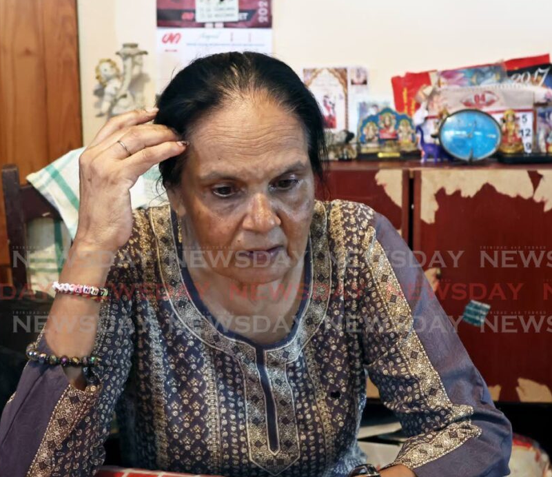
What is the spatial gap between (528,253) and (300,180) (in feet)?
3.59

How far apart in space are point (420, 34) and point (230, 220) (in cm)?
150

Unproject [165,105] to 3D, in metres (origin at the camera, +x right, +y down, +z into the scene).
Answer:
(-0.20, -0.24, 1.17)

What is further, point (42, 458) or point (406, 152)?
point (406, 152)

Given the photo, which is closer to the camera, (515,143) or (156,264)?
(156,264)

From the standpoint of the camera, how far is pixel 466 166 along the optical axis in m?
1.98

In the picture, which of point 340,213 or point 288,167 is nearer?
point 288,167

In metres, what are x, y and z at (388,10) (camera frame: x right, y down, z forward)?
(0.40, -0.80, 2.30)

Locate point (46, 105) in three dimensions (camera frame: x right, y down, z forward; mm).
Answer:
(-861, -498, 2442)

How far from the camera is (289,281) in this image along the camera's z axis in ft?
4.13

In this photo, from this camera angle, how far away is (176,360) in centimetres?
123

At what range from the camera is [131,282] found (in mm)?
1216

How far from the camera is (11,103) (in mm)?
2458

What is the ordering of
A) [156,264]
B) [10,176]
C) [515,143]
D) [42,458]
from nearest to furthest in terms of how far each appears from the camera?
[42,458], [156,264], [10,176], [515,143]

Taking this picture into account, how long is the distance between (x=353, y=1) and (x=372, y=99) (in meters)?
0.35

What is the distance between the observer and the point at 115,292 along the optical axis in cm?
117

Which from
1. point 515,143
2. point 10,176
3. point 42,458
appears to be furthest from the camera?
point 515,143

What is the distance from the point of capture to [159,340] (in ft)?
4.04

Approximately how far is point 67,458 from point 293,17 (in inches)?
70.3

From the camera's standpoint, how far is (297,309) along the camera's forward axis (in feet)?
4.11

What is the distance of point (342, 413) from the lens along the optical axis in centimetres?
125

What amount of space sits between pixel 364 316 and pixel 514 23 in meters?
1.51

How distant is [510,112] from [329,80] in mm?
632
